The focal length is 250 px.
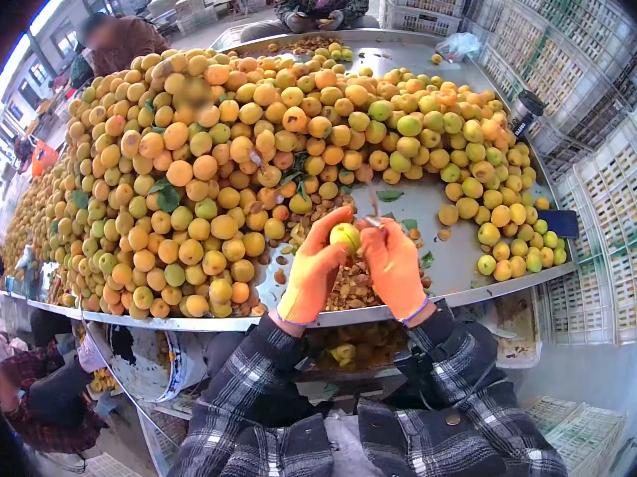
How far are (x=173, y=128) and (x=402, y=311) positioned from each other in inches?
19.09

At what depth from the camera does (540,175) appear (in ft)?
1.669

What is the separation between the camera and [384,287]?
0.298 meters

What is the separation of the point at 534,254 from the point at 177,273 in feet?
2.510

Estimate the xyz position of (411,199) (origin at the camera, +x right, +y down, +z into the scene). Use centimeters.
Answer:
(21.1, -9.1, 52.5)

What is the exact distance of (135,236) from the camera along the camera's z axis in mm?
365

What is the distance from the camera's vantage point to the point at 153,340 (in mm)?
720

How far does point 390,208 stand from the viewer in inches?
20.36

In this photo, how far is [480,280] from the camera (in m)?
0.454

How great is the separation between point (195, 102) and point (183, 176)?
0.158 meters

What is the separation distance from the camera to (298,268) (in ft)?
1.007

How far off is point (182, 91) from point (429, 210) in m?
0.600

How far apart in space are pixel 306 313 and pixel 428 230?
331 mm

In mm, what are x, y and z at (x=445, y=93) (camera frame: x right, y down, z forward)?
(271, -322, 410)

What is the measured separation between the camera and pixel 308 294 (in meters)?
0.306

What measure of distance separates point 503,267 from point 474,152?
265mm

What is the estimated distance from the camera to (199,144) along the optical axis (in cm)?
38.6

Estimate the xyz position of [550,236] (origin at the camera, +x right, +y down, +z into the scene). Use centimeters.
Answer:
(58.8, -1.0, 40.9)
